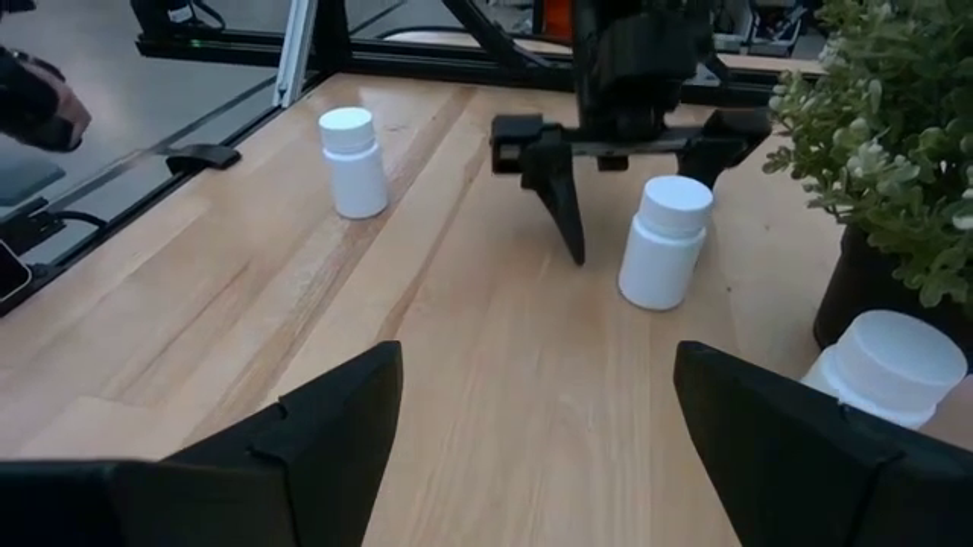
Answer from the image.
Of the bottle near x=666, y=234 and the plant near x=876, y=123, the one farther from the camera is the bottle.
